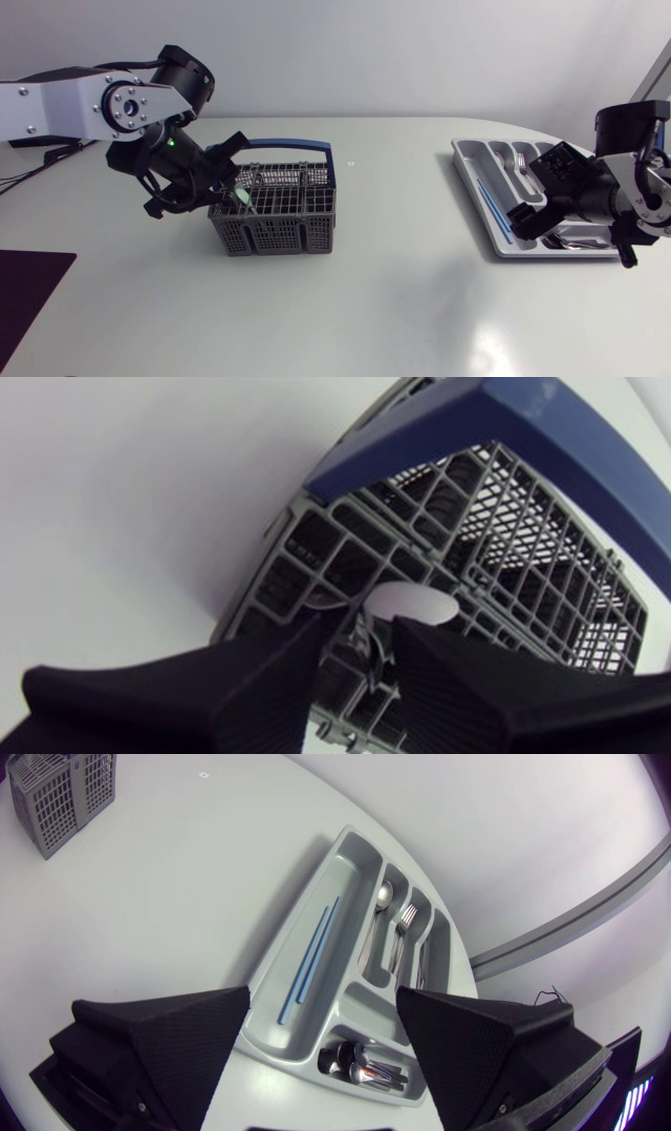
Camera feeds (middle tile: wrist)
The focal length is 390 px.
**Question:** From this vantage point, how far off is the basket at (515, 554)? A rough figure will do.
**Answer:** Around 16 cm.

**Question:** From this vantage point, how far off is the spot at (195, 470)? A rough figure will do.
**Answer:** Around 24 cm.

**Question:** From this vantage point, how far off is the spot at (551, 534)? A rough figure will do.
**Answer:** Around 17 cm.

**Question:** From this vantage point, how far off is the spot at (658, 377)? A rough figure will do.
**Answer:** Around 39 cm.

